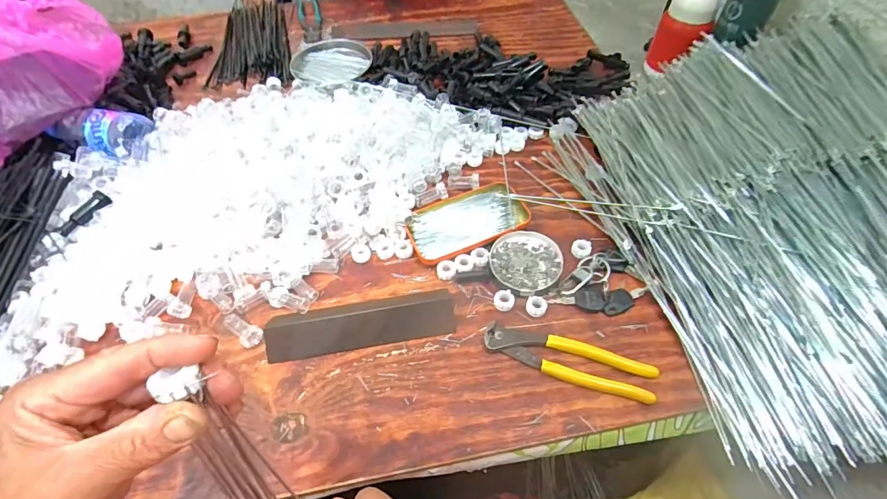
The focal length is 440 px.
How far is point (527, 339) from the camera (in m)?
0.426
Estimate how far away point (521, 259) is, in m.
0.497
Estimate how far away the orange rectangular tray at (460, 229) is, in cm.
53.9
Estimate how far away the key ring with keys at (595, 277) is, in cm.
48.2
